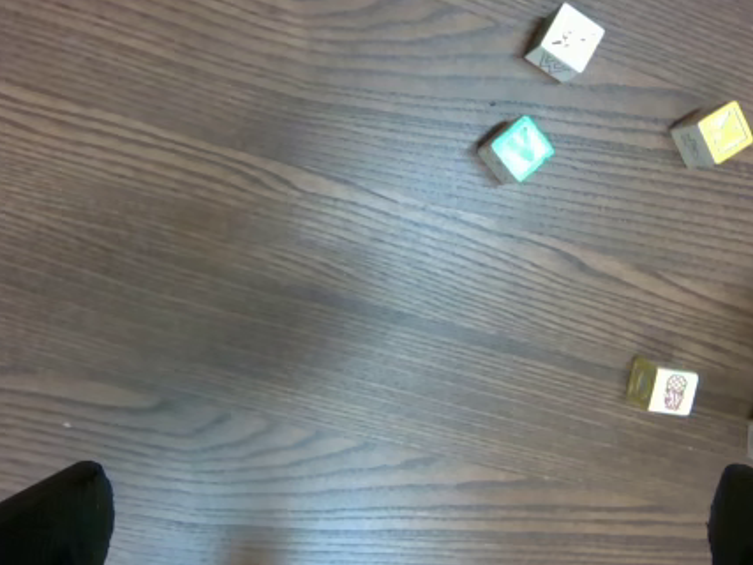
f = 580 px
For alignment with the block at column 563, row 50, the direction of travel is right.
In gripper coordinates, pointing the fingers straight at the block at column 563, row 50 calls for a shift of 9.5 centimetres to the right and 5.2 centimetres up.
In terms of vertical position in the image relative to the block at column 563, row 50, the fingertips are further down.
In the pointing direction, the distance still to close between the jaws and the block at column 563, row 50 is 29.6 centimetres.
